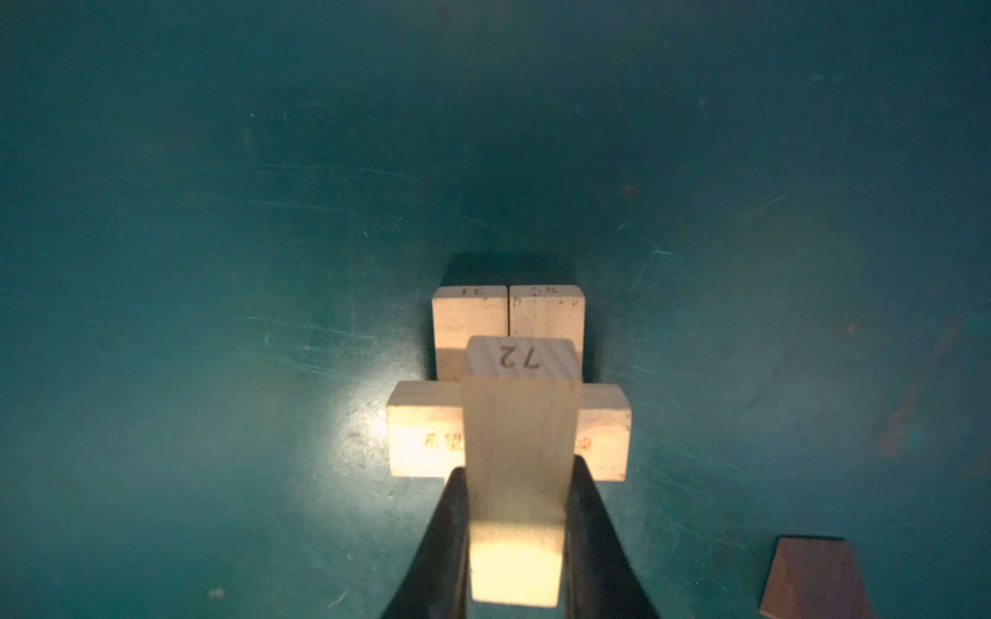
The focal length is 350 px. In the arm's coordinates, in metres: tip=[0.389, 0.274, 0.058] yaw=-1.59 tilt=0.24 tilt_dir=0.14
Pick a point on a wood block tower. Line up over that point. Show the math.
Wood block tower: at (424, 439)
Going straight down, the gripper lands at: (494, 482)
Gap right in the picture ≈ -0.022 m
Gap up in the picture ≈ 0.002 m
Picture right, in the arm's axes = (cos(yaw), sin(yaw)) = (cos(-1.59), sin(-1.59)) = (-0.019, -1.000)
Picture up, in the arm's axes = (-sin(yaw), cos(yaw)) = (1.000, -0.019)
Move = gap right × picture right + gap up × picture up = -0.022 × (-0.019, -1.000) + 0.002 × (1.000, -0.019) = (0.002, 0.022) m
Target = tip + move = (0.389, 0.274) + (0.002, 0.022) = (0.391, 0.296) m
Distance to move = √(0.002² + 0.022²) = 0.022 m
Lined up before the move (within 0.02 m)? 0.022 ≥ 0.02, so no
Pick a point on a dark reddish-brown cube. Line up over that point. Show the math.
Dark reddish-brown cube: at (810, 578)
Going straight down, the gripper lands at: (494, 482)
Gap right in the picture ≈ 0.127 m
Gap up in the picture ≈ -0.072 m
Picture right, in the arm's axes = (cos(yaw), sin(yaw)) = (cos(-1.59), sin(-1.59)) = (-0.019, -1.000)
Picture up, in the arm's axes = (-sin(yaw), cos(yaw)) = (1.000, -0.019)
Move = gap right × picture right + gap up × picture up = 0.127 × (-0.019, -1.000) + (-0.072) × (1.000, -0.019) = (-0.074, -0.126) m
Target = tip + move = (0.389, 0.274) + (-0.074, -0.126) = (0.315, 0.148) m
Distance to move = √((-0.074)² + (-0.126)²) = 0.146 m
Lined up before the move (within 0.02 m)? 0.146 ≥ 0.02, so no
